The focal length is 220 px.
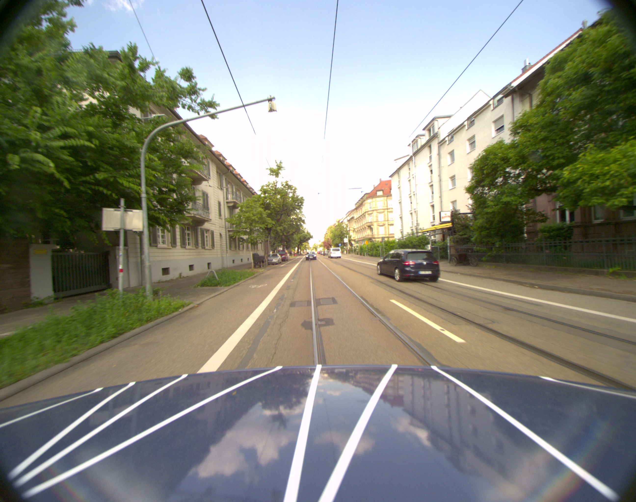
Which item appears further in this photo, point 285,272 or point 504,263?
point 285,272

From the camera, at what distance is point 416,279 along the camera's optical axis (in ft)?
26.8

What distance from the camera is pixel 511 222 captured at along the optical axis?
486 inches

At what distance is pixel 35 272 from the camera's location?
286 inches

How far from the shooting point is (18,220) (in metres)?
5.62

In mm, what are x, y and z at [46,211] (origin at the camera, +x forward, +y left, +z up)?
(6833, 8338, 1283)

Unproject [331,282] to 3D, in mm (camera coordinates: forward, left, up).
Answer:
(12029, -679, -1550)

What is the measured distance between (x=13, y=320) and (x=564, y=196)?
58.7ft

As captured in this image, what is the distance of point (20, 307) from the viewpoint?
6845mm

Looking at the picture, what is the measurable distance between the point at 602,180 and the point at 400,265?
6.14 metres

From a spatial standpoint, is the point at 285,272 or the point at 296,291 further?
the point at 285,272

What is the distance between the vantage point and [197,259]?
17.6m

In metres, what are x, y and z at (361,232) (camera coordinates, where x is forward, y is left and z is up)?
(72.79, -13.78, 6.70)

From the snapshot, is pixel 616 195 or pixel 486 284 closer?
pixel 616 195

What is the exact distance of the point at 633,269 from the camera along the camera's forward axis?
9045mm

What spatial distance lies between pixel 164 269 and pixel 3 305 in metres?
7.26

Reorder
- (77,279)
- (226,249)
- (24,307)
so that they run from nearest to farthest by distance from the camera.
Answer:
1. (24,307)
2. (77,279)
3. (226,249)

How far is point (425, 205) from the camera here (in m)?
32.0

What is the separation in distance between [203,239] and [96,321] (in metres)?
15.0

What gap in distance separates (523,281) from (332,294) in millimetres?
8579

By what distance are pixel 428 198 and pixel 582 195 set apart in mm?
25191

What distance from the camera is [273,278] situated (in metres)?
14.9

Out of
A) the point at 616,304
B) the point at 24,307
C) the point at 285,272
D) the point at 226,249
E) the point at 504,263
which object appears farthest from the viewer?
the point at 226,249
